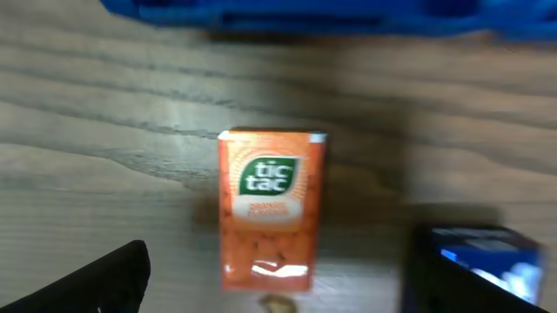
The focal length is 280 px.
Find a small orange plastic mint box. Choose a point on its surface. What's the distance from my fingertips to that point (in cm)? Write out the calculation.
Where the fingertips would meet: at (273, 261), depth ≈ 9.6 cm
Small orange plastic mint box: at (271, 160), depth ≈ 10.3 cm
Forward = object depth - fingertip depth = 10.3 - 9.6 = 0.7 cm
Right of the fingertips ≈ 0.0 cm
Down from the fingertips ≈ -3.5 cm
Total distance = √(forward² + right² + down²) = √(0.7² + 0.0² + (-3.5)²) = 3.6 cm
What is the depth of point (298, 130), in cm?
11.6
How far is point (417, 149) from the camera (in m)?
0.116
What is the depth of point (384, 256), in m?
0.123
